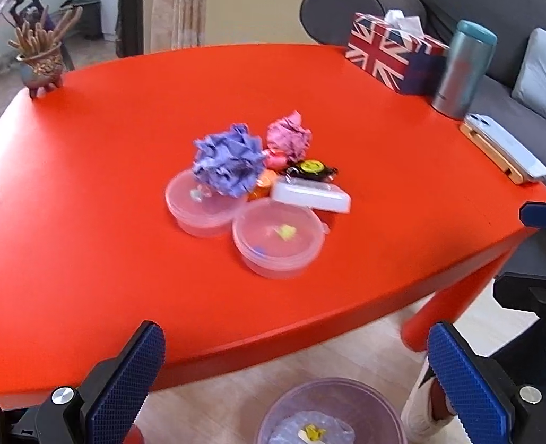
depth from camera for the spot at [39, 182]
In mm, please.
261 millimeters
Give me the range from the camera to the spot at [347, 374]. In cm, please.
62.6 centimeters
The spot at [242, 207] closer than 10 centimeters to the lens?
no
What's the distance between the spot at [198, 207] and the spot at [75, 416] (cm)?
17.4 centimeters
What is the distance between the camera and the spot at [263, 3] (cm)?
154.3 centimeters
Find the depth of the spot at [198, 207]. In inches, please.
8.9 inches
